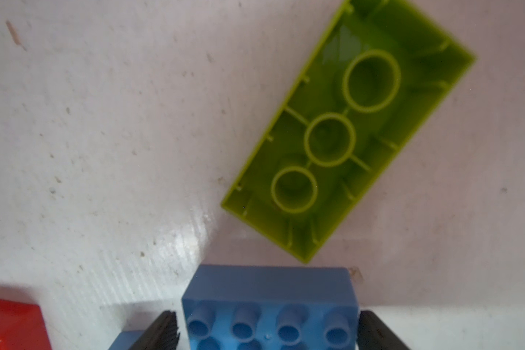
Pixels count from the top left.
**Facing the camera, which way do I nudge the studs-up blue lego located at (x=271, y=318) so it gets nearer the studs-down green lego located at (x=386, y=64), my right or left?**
left

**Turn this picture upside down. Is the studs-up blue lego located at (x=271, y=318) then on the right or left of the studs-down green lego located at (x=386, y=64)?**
right

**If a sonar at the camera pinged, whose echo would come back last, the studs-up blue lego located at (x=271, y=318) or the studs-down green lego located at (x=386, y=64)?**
the studs-up blue lego

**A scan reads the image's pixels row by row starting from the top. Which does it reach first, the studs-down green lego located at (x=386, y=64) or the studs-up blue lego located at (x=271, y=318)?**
the studs-down green lego

